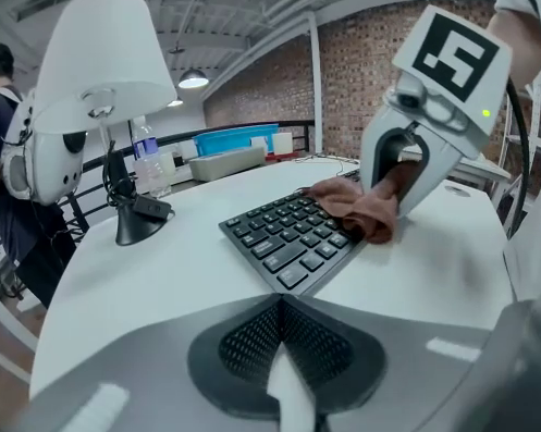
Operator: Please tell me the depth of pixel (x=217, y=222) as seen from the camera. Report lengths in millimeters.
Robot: The camera is 239 mm from pixel (x=217, y=222).
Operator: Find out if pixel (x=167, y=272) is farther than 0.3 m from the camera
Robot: No.
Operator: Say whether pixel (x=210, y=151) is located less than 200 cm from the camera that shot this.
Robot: Yes.
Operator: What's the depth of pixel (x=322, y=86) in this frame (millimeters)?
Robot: 1823 mm or so.
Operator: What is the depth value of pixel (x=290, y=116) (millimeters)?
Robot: I'd estimate 2526 mm.
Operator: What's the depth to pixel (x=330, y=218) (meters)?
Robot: I'd estimate 0.179 m.
